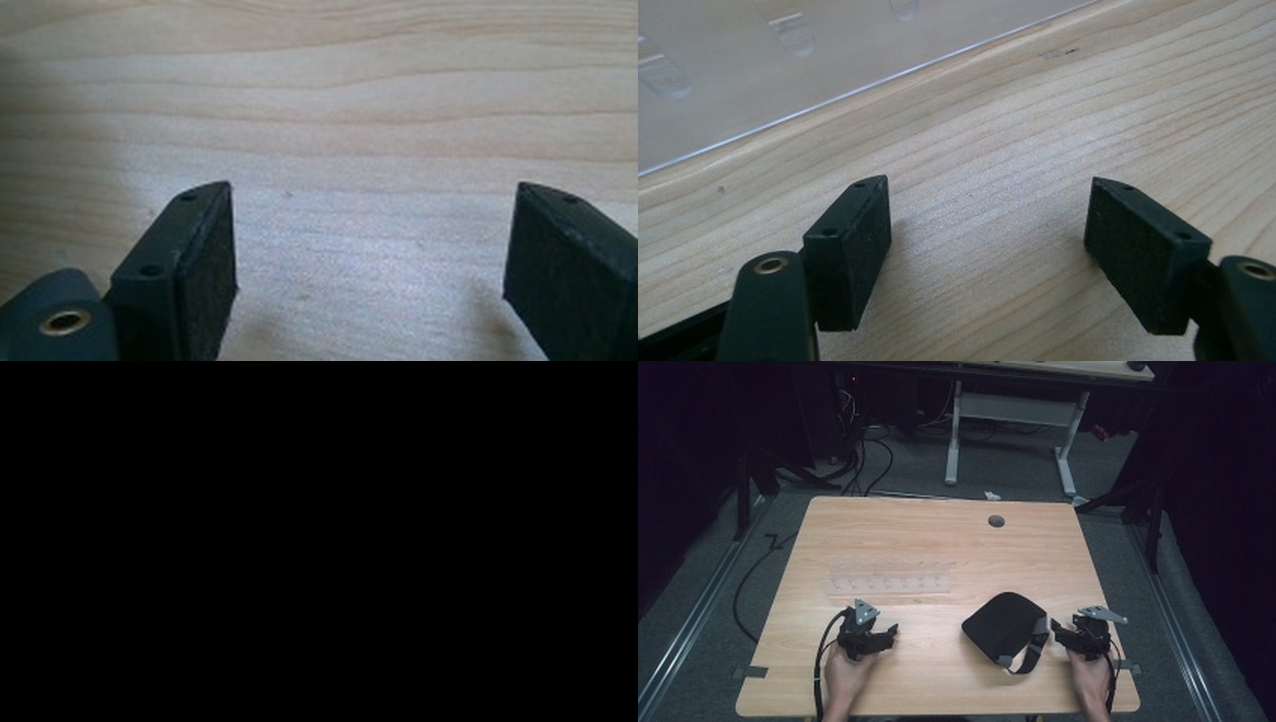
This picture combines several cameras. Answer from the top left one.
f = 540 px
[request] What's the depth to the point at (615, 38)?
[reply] 15.3 cm.
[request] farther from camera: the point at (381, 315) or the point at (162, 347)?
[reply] The point at (381, 315).
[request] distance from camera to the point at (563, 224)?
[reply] 8.2 cm.
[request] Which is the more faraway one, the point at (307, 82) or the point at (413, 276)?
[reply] The point at (307, 82).
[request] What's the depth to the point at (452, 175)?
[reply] 13.4 cm.
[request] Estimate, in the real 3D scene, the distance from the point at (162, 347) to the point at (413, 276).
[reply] 6.6 cm.
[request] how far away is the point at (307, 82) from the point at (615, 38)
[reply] 8.9 cm.
